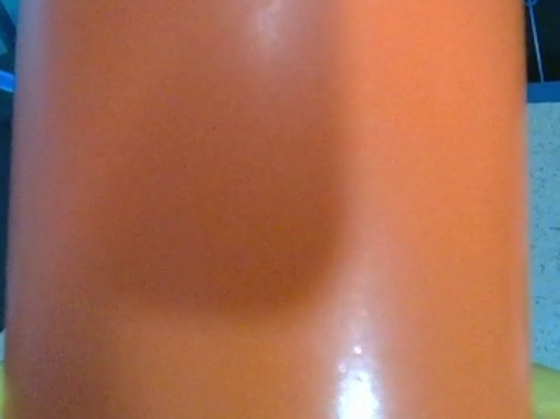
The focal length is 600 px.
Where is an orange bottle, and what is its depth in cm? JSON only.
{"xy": [266, 314], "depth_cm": 4.7}
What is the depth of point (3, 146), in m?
0.586
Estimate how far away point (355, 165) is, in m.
0.049
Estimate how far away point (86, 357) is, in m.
0.050
